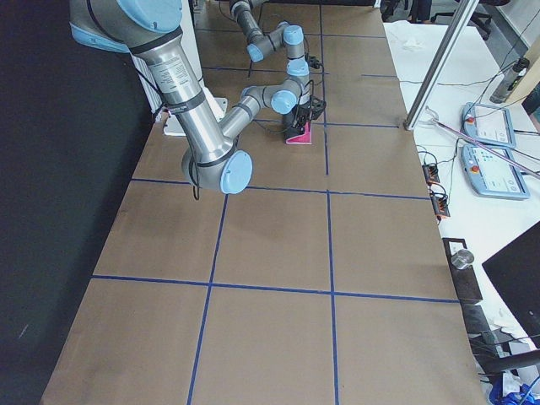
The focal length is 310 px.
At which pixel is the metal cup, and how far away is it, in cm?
(461, 259), 107.7 cm
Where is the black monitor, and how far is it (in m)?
(515, 270), 0.879 m
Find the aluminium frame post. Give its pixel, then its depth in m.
(463, 13), 1.016 m
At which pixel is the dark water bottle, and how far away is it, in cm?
(521, 66), 156.6 cm
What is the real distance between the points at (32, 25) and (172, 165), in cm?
63.5
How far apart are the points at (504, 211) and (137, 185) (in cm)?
151.6
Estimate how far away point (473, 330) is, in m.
1.02
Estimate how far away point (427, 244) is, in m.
1.11
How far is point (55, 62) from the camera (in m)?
0.88
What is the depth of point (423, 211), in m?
1.19
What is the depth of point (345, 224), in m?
1.15
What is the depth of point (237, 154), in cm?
80.1
